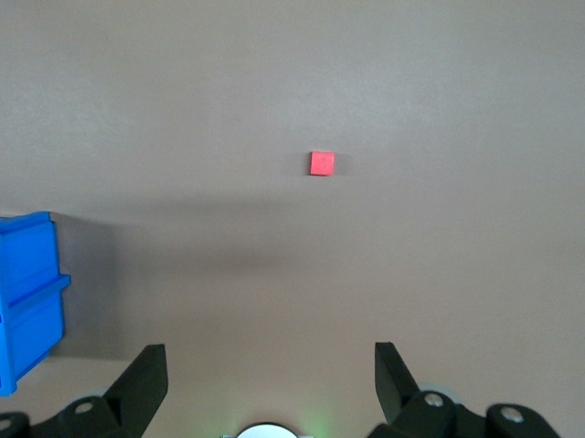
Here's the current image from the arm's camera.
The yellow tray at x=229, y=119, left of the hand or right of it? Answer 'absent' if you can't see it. absent
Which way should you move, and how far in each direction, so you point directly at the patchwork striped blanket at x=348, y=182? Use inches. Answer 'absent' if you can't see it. absent
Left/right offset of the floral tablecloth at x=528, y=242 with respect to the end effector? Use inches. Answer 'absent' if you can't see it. absent
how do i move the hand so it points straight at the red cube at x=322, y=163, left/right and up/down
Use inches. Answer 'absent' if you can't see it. Needs 2.3 inches to the right and 4.0 inches up to point at the red cube at x=322, y=163.
